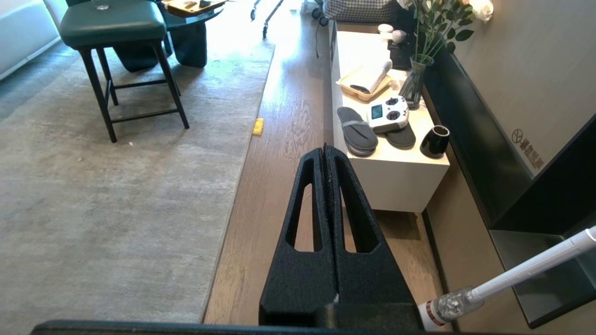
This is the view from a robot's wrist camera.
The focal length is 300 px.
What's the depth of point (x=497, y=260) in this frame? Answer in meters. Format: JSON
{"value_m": 0.87}
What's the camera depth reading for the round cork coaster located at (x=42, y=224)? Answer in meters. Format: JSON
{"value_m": null}
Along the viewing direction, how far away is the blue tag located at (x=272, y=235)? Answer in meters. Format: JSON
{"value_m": null}
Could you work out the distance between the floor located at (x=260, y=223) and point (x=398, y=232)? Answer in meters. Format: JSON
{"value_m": 0.62}
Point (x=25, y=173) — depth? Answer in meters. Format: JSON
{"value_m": 1.44}
